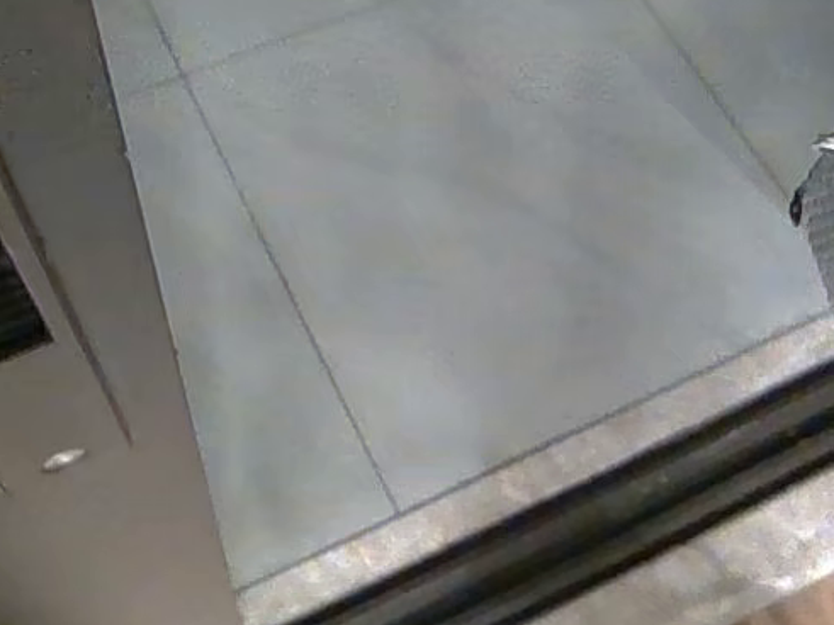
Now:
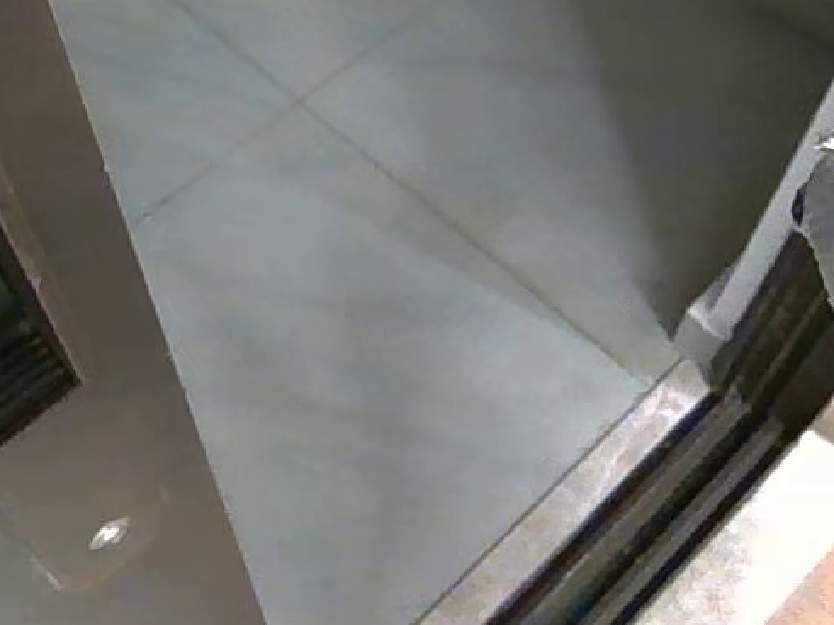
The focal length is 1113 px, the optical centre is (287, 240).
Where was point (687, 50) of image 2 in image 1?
out of view
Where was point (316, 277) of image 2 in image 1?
[564, 97]
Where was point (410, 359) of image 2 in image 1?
[632, 198]
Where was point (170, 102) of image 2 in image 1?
out of view
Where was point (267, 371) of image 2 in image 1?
[495, 167]
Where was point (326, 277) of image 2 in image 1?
[573, 100]
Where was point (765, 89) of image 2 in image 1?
out of view
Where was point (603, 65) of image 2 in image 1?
out of view
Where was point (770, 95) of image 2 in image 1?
out of view
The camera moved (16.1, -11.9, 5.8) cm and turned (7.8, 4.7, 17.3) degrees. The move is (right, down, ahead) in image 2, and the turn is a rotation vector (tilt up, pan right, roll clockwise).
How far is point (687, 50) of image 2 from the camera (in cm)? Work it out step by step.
In image 1: out of view, so can't triangulate
Estimated depth ~ 159.3 cm
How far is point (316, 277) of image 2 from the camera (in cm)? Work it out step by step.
In image 1: (564, 97)
Lens distortion: small
With the camera's turn undone = (564, 97) rotated by (-7.8, -4.7, -17.3) degrees = (436, 188)
Parallax in x = 436 - 316 = 120 px
Pixels from centre = 436 - 287 = 149 px
Depth = (focal length * move right - pixels from centre * move ahead) / parallax = (1113 * 16.1 - 149 * 5.8) / 120 = (17919.3 - 864.2) / 120 = 17055.1 / 120 = 142.1 cm
